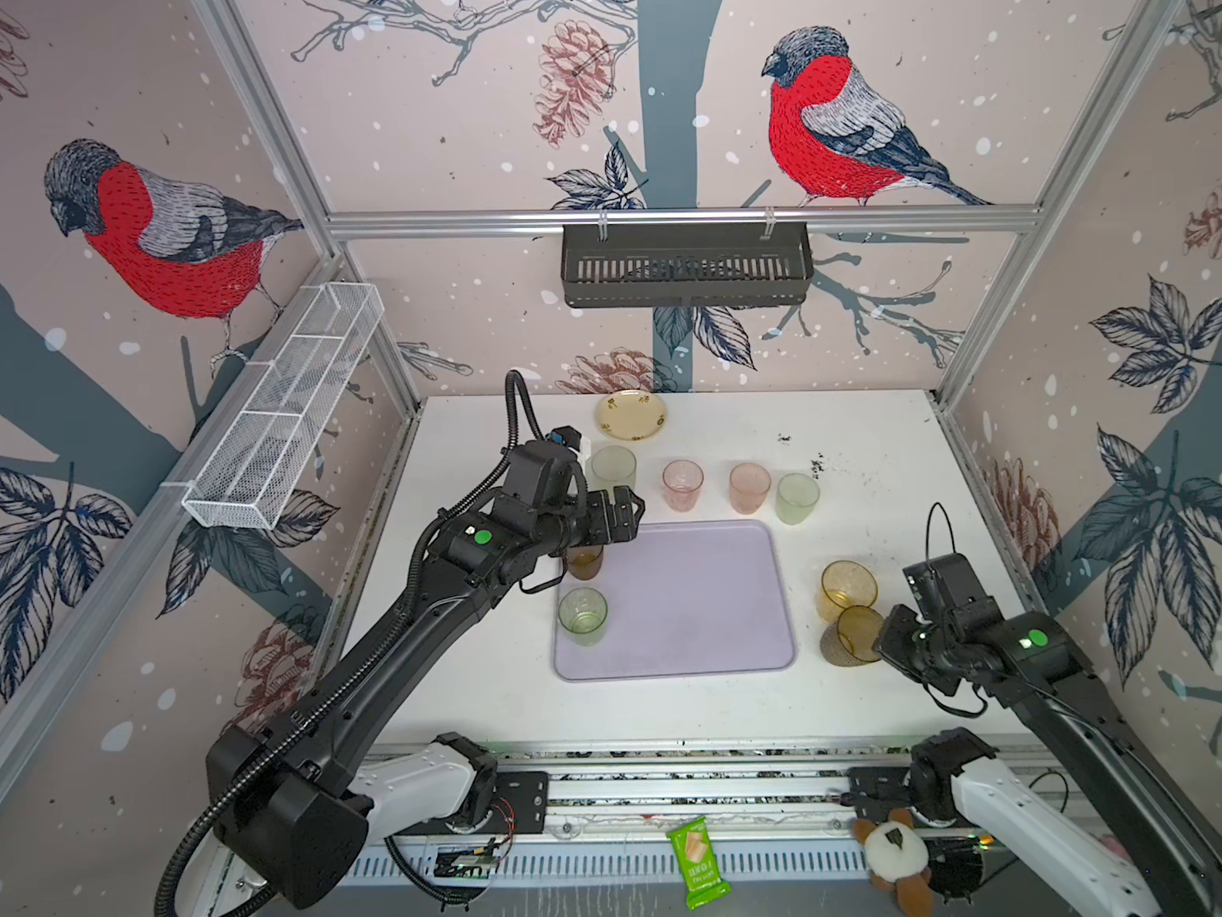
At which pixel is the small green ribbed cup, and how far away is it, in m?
(582, 610), 0.907 m
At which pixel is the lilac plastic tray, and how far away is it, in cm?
(709, 598), 93.7 cm
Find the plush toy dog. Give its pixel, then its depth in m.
(897, 857), 0.680 m
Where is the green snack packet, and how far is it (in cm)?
(693, 845), 70.1 cm
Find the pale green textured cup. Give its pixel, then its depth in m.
(798, 492), 0.997 m
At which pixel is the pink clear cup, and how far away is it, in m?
(683, 478), 1.047 m
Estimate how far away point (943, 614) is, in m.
0.59
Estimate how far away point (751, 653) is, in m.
0.87
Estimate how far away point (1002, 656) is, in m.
0.50
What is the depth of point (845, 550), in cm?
98.9
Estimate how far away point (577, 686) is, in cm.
84.1
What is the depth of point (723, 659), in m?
0.86
